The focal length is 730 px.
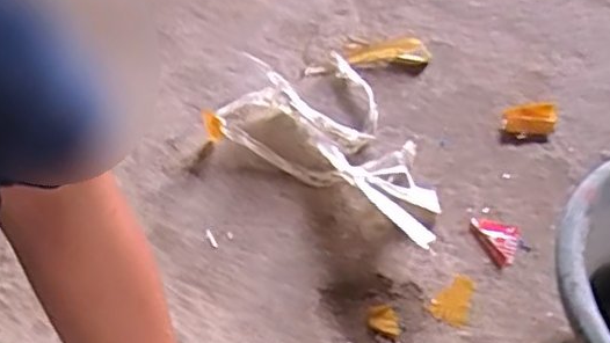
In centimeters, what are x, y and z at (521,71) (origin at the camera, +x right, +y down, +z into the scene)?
(22.2, -10.2, 74.7)

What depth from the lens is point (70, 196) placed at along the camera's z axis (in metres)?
0.328

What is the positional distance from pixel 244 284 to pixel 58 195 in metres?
0.291

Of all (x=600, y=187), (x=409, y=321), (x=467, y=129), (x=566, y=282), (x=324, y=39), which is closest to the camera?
(x=566, y=282)

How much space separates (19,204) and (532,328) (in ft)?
1.320

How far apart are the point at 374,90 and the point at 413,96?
40 millimetres

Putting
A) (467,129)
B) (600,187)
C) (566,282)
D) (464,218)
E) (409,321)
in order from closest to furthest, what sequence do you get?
(566,282) → (600,187) → (409,321) → (464,218) → (467,129)

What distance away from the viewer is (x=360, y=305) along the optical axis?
0.587 meters

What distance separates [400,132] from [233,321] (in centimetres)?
25.3

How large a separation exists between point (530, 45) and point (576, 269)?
0.410 meters

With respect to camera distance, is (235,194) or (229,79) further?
(229,79)

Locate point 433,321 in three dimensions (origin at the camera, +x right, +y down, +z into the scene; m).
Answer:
(0.102, 0.120, 0.571)

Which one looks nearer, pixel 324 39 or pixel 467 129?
pixel 467 129

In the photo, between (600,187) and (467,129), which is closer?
(600,187)

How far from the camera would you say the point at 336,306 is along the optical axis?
586mm

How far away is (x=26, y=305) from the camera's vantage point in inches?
23.53

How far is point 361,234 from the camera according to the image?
630mm

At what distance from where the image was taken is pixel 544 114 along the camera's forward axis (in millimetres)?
689

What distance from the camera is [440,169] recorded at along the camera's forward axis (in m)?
0.673

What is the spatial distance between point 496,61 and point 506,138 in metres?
0.107

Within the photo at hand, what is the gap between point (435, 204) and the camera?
25.13 inches

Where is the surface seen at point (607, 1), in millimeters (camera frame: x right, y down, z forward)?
(328, -184, 794)

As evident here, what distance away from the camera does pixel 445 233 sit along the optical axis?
0.626m
